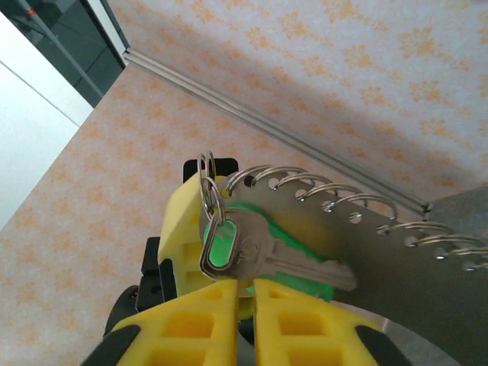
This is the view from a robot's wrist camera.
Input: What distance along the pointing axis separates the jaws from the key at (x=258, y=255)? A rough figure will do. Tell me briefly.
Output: The gripper's remaining advance to be level with the key at (x=258, y=255) is 3 centimetres.
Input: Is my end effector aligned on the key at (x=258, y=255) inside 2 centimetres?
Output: yes
